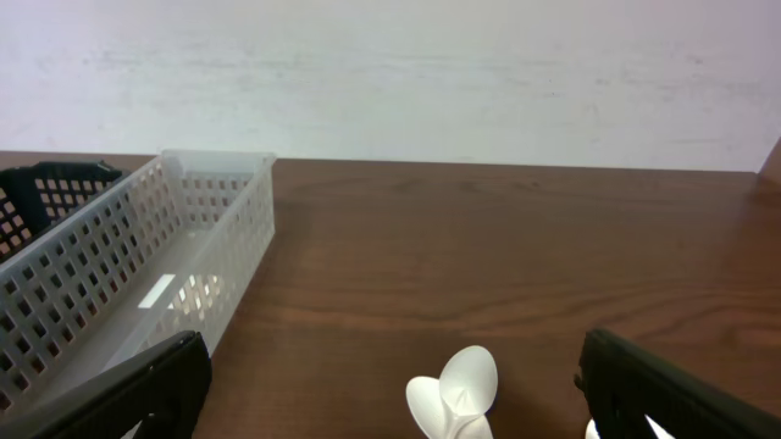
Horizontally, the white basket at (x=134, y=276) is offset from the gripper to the left.
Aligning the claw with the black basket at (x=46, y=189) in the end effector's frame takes 33.2 cm to the left and 6.2 cm down.
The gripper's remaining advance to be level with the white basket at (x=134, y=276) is 23.0 cm.
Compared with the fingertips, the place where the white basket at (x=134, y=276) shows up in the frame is higher.
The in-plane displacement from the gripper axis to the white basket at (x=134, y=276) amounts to 23.1 cm to the left and 12.6 cm down.
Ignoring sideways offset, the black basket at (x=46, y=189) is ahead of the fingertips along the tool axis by 28.3 cm.
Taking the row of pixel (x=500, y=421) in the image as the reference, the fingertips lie above it.
